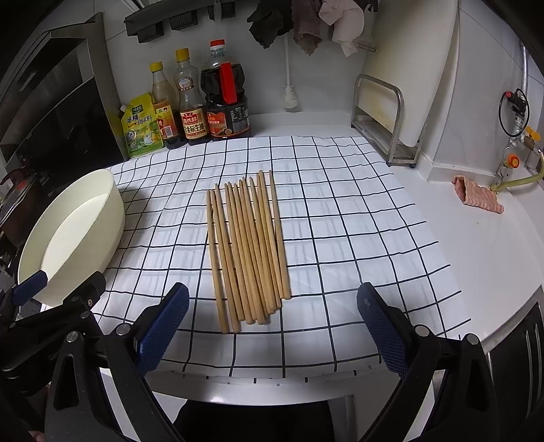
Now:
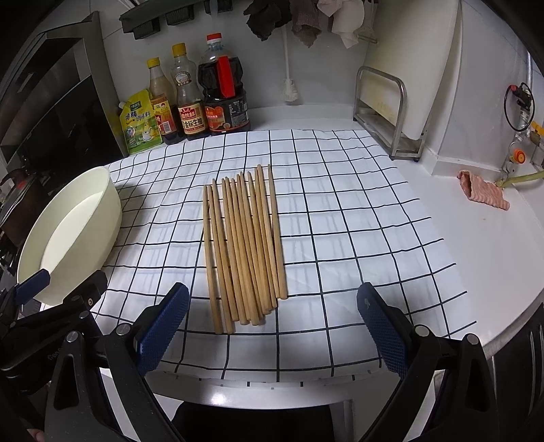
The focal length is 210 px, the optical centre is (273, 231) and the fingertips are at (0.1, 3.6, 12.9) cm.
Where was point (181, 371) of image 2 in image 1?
[189, 370]
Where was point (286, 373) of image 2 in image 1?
[292, 369]
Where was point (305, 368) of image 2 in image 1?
[309, 364]
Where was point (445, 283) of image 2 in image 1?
[440, 283]
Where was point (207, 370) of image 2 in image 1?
[215, 368]
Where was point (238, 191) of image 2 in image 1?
[240, 196]
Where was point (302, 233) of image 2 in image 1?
[303, 237]
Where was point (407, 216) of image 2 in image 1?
[403, 220]
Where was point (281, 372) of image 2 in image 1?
[287, 368]
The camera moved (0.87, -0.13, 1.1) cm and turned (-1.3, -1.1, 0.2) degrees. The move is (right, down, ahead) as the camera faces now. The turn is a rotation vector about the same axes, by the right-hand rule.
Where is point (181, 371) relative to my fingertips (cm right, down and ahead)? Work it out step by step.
Same point in image 1: (189, 370)
Lens distortion: too large to triangulate
Depth ≈ 15.2 cm
Right of the camera ≈ -8.7 cm
Down from the camera ≈ 13.3 cm
Offset = (right, down, depth) - fingertips = (-8.7, 13.3, 15.2) - (0.1, 3.6, 12.9) = (-8.8, 9.7, 2.3) cm
Between the fingers? no
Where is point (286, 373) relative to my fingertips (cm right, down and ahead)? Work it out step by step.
Same point in image 1: (292, 369)
Lens distortion: noticeable, but triangulation still works here
Without the rotation = (292, 369) rotated by (1.3, 1.1, -0.2) degrees = (296, 362)
Disparity in y = 362 - 373 = -11 px
Pixels from centre = 362 - 231 = 131 px
Depth = (focal length * move down - pixels from centre * move ahead) / disparity = (210 * (-0.13) - 131 * 1.1) / (-11) = (-27.3 - 144.1) / (-11) = -171.4 / (-11) = 15.6 cm
Right of the camera ≈ 1.2 cm
Down from the camera ≈ 12.7 cm
Offset = (right, down, depth) - fingertips = (1.2, 12.7, 15.6) - (0.1, 3.6, 12.9) = (1.1, 9.1, 2.7) cm
Between the fingers? no
